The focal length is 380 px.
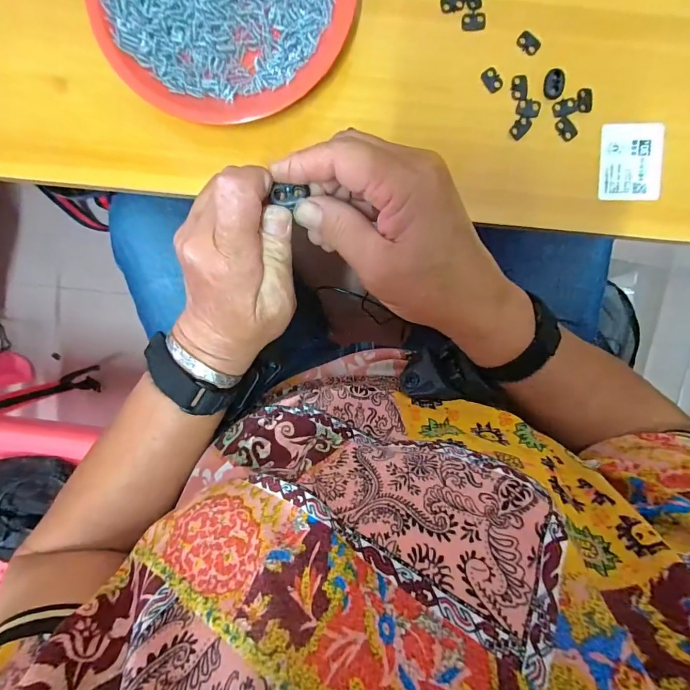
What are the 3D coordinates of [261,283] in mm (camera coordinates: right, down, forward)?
(-46, -34, 212)

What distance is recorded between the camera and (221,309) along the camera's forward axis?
0.22 meters

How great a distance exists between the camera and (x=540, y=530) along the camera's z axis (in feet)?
0.54

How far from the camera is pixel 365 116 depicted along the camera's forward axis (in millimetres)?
308

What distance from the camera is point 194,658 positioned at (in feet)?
0.51

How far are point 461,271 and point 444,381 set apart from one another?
78 millimetres

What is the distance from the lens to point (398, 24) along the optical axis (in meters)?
0.30

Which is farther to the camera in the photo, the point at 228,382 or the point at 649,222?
the point at 649,222

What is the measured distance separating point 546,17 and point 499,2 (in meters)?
0.04

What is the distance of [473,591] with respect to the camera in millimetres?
158

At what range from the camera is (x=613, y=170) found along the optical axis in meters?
0.31

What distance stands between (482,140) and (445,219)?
0.18m

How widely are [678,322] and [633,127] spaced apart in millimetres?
597

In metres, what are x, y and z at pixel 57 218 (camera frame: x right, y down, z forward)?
(-0.592, -0.261, 0.793)

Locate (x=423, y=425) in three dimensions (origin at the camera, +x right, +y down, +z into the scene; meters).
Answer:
(0.052, 0.053, 0.255)

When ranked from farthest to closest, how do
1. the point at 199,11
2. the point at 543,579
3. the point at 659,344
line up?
1. the point at 659,344
2. the point at 199,11
3. the point at 543,579

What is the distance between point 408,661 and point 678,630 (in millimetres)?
96

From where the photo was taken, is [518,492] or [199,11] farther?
[199,11]

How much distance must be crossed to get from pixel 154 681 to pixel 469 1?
18.02 inches

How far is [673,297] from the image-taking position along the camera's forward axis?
0.77m

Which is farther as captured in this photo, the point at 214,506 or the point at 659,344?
the point at 659,344

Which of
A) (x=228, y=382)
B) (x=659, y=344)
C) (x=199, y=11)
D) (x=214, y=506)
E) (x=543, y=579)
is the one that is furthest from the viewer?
(x=659, y=344)

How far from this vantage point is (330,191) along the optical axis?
214 millimetres
